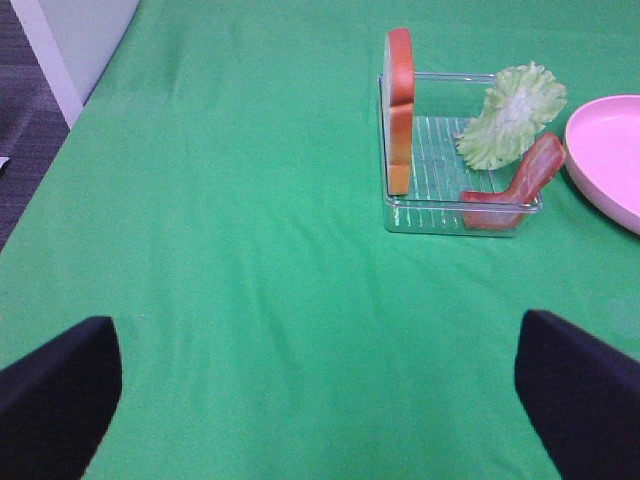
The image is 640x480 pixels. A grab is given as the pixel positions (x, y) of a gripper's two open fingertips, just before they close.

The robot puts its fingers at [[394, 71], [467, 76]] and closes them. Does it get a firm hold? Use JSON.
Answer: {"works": false, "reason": "finger_hits_object"}

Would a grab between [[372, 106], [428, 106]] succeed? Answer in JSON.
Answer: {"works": true}

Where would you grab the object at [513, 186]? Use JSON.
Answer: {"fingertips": [[371, 76], [421, 89]]}

